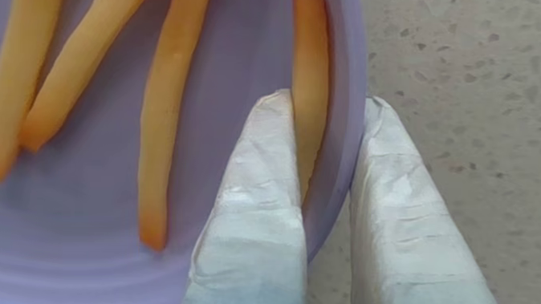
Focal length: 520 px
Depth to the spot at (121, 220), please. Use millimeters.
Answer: I'd estimate 192 mm.
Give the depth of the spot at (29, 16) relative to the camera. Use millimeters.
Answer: About 143 mm.
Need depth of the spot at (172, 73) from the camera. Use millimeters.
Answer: Roughly 151 mm.
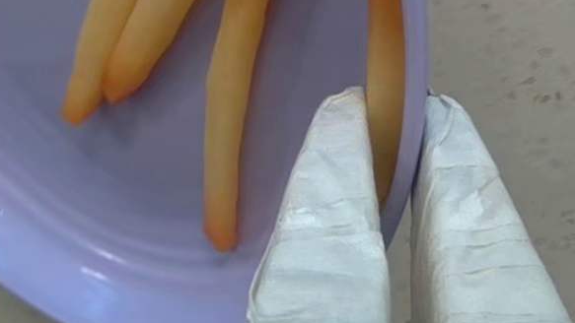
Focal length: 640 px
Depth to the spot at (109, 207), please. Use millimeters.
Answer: I'd estimate 233 mm.
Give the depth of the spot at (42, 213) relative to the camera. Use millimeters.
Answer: About 235 mm.
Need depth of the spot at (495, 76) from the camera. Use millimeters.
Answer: Roughly 189 mm.
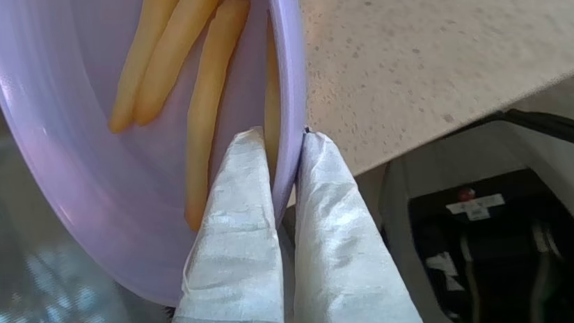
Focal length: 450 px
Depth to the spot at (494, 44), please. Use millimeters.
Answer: I'd estimate 235 mm.
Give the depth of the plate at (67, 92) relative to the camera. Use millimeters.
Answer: About 208 mm.
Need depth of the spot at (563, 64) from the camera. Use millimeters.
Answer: Roughly 219 mm.
